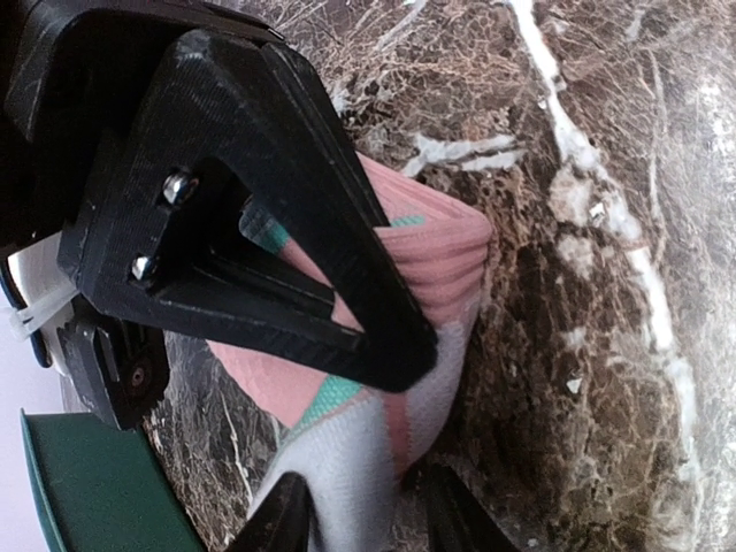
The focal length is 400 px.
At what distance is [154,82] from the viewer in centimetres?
5.1

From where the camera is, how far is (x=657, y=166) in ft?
0.23

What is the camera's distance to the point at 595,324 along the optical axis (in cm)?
8.1

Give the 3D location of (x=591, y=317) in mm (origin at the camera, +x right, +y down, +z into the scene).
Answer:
(55, 9, 81)

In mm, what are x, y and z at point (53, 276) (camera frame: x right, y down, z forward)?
(-93, 0, 96)

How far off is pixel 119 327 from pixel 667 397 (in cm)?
15.0

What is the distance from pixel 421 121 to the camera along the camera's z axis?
0.360 ft

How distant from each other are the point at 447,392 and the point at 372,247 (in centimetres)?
4.3

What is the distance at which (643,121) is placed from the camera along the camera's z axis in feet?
0.24

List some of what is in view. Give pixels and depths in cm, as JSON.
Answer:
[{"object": "pink sock", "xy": [443, 247], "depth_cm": 7.9}]

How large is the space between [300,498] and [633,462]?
8.0 centimetres

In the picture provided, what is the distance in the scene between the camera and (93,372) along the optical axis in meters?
0.10

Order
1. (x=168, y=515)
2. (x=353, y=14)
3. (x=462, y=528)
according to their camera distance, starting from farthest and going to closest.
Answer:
(x=168, y=515), (x=353, y=14), (x=462, y=528)

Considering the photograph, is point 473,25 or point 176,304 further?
point 473,25

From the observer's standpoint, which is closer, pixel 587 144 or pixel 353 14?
pixel 587 144

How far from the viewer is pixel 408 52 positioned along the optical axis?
11.2 cm

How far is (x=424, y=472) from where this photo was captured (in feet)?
0.35

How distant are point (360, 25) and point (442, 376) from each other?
4.80 inches
